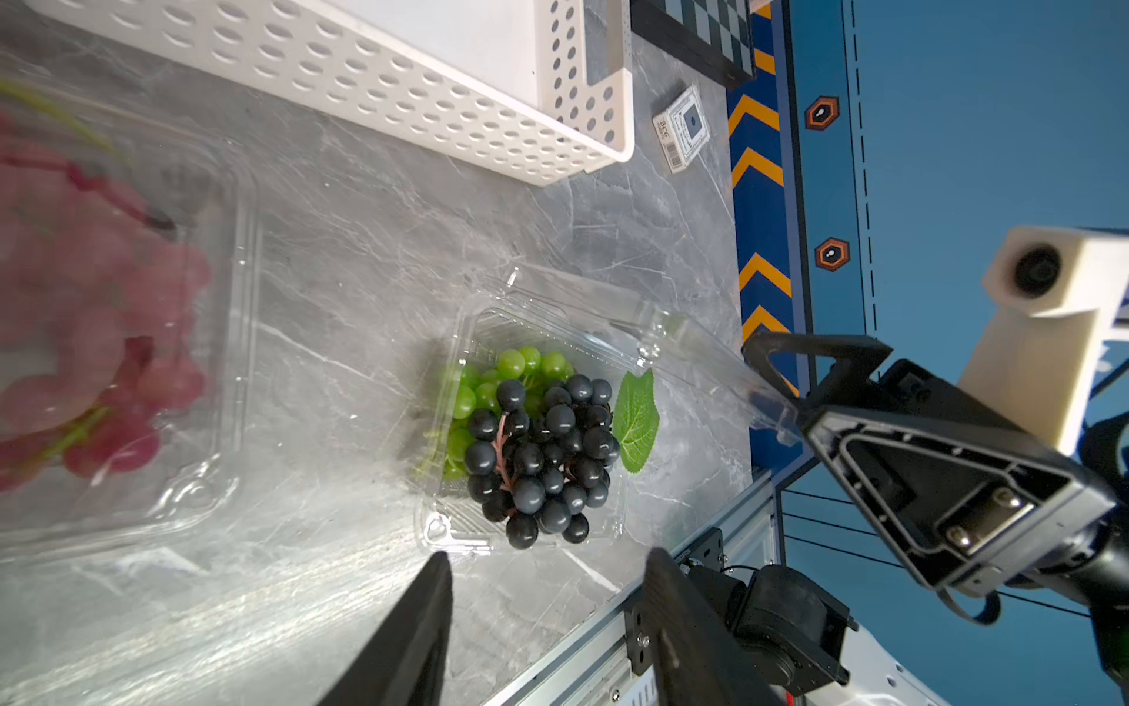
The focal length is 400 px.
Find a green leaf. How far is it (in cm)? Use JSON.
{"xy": [637, 413], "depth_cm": 30.4}
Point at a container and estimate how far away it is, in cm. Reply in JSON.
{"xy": [147, 175], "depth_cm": 17.0}
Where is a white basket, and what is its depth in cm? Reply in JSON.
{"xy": [311, 52], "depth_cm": 17.0}
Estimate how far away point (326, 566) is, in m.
0.209
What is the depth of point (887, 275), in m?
0.533
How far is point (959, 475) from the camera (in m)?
0.153
